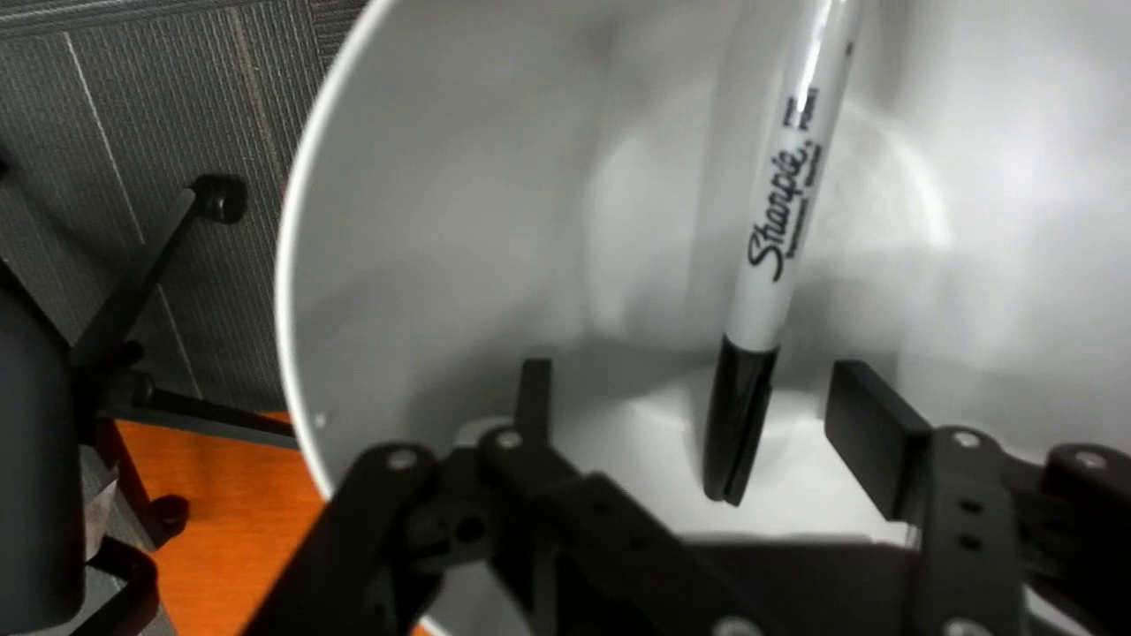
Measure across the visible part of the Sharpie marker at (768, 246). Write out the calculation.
Actual size ≈ 1.1 cm
Endpoints: (747, 241), (798, 253)
Size in pixels = √((798 - 747)² + (253 - 241)²) = 52 px
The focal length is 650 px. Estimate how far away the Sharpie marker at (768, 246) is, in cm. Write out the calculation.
Distance from the camera = focal length × actual size / size in pixels = 650 × 1.1 / 52 = 13.8 cm
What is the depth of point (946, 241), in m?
0.157
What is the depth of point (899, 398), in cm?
13.7
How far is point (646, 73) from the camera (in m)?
0.145
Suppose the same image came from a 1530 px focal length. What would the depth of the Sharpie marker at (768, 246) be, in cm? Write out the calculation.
Distance from the camera = focal length × actual size / size in pixels = 1530 × 1.1 / 52 = 32.4 cm
